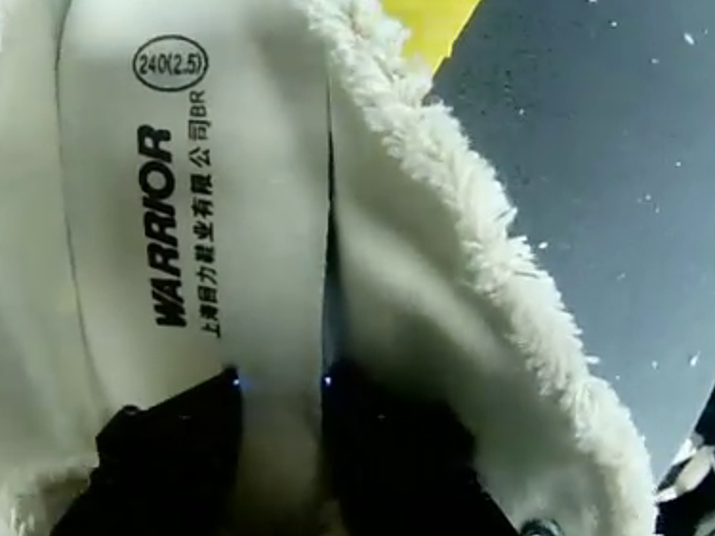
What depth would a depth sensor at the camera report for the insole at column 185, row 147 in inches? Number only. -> 3.0
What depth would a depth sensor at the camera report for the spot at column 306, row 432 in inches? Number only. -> 4.0
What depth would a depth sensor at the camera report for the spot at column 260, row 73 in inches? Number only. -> 2.7
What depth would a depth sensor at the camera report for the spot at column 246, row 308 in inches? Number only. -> 3.6
